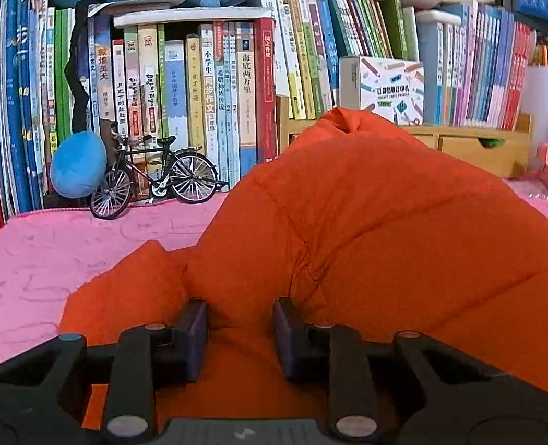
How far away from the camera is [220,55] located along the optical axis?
454 millimetres

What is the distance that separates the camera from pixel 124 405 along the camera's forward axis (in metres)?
0.062

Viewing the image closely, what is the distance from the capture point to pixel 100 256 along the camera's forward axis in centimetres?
32.7

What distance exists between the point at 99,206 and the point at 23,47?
21.0 cm

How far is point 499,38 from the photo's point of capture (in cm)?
56.0

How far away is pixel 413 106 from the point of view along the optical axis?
1.697 ft

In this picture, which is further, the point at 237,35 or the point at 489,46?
the point at 489,46

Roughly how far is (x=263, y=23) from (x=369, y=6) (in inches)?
8.08

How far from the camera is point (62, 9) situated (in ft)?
1.223

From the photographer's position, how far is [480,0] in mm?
548

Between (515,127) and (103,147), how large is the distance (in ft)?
2.263

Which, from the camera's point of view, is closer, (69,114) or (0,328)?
(0,328)

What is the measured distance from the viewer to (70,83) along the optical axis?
1.260 feet

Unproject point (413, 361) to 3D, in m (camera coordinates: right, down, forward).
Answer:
(0.031, 0.030, 0.078)

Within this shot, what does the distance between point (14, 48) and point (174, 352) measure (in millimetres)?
433

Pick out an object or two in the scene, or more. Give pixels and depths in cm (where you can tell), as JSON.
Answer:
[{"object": "orange puffer jacket", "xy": [391, 246]}, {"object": "model bicycle", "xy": [155, 178], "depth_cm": 46.8}]

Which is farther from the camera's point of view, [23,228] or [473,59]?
[473,59]

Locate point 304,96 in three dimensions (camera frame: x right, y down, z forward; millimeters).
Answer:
(45, -179, 538)
